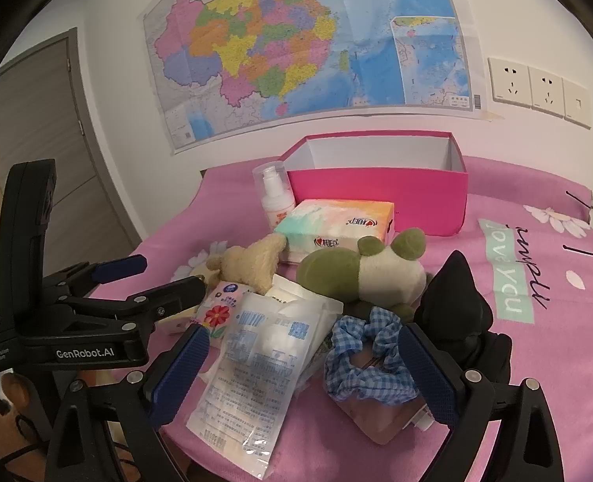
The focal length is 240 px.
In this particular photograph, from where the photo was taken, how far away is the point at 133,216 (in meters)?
1.266

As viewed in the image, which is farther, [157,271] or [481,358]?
[157,271]

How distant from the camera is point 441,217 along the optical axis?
266 mm

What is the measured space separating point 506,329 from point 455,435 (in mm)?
193

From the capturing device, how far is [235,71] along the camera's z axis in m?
0.486

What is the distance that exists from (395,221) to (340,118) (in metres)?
0.284

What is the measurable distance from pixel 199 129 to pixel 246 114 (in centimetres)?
20.4

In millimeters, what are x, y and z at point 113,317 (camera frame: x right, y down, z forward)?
(-91, 36, 90)

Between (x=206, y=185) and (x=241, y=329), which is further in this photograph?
(x=206, y=185)

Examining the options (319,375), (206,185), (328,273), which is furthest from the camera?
(206,185)

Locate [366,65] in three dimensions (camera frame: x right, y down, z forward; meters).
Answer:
(0.130, -0.340, 0.360)

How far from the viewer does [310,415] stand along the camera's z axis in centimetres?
14.8

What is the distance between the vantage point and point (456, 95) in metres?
0.309

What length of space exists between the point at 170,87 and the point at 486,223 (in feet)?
2.977

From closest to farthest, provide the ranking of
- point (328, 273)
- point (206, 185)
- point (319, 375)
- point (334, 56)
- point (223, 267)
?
point (319, 375) → point (328, 273) → point (223, 267) → point (334, 56) → point (206, 185)

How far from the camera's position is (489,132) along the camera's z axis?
309mm

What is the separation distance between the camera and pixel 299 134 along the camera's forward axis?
20.69 inches

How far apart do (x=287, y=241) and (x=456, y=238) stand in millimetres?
220

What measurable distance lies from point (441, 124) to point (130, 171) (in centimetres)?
136.5

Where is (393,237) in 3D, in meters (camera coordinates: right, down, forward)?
(0.123, -0.005, 0.291)

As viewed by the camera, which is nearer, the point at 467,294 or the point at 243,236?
the point at 467,294

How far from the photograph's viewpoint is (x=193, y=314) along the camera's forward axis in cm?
23.9

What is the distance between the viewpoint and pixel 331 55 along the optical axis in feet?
1.235
